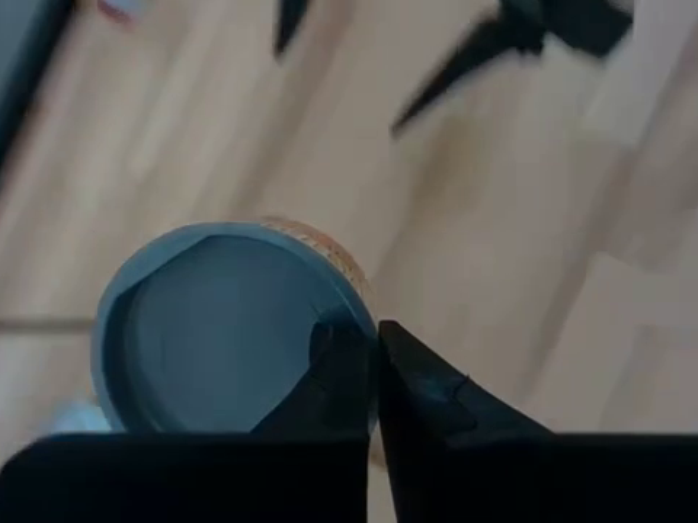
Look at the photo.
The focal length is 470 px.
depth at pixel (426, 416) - 65 millimeters
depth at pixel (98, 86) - 426 millimeters
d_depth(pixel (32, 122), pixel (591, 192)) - 91 millimeters
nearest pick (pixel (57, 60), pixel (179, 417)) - pixel (179, 417)
